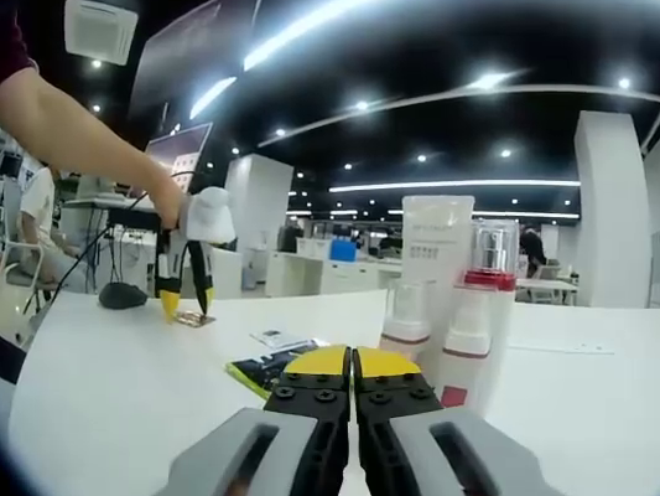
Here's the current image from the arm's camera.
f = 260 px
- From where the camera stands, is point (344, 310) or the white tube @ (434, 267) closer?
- The white tube @ (434, 267)
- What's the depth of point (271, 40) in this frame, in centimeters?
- 175.6 cm
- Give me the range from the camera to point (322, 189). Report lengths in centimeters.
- 519.3 cm
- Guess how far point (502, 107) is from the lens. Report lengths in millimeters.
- 2223 mm
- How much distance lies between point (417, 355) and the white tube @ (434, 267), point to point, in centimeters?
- 6.7 cm
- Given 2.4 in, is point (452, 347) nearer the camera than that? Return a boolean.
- False
